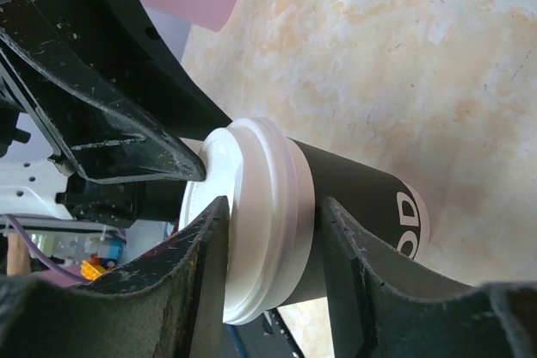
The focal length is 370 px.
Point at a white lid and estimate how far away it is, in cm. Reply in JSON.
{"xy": [257, 168], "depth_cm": 15.1}
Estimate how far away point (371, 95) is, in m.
0.265
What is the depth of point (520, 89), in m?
0.180
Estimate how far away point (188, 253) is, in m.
0.089
